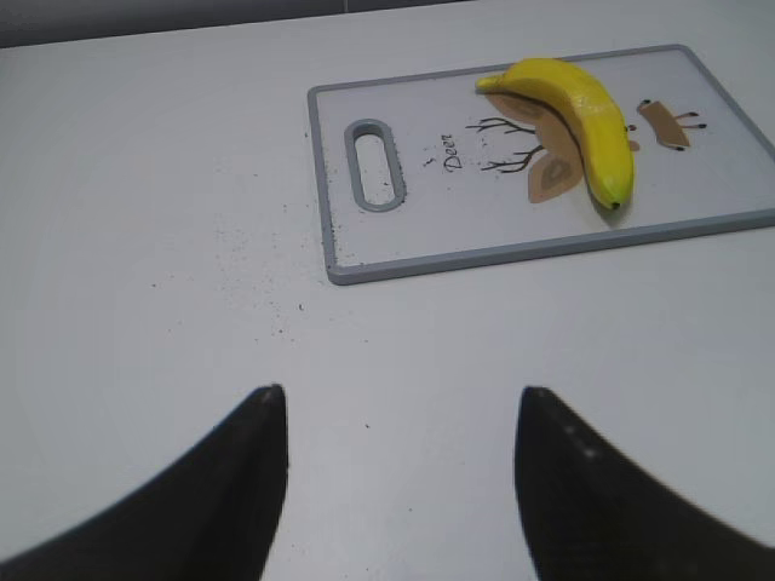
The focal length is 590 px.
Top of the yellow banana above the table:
0.038m.
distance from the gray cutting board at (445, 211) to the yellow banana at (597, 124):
0.133m.
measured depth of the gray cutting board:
0.452m.
